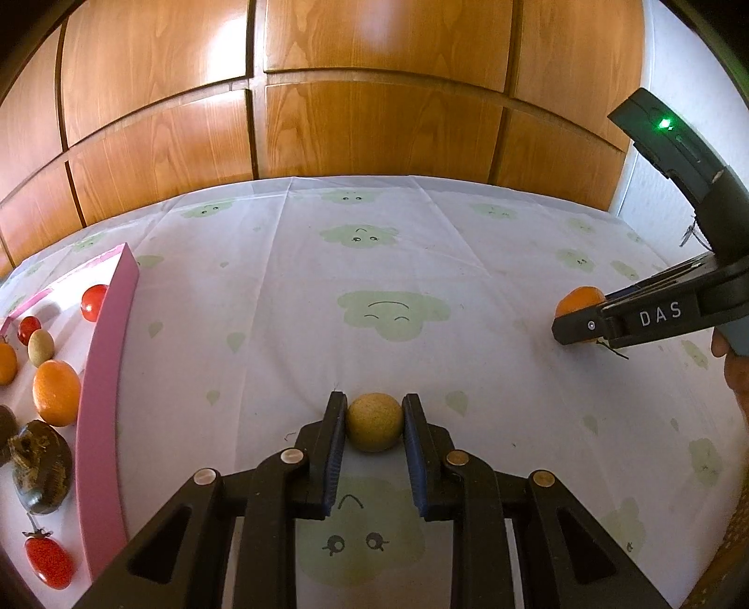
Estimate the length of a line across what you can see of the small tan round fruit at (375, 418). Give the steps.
Physical size ~ 2.4 cm
Edges: (375, 392), (375, 453)
Apparent size = 453 - 392 = 61 px
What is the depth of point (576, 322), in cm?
13.8
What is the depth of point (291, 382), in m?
0.130
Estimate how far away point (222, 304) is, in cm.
16.4
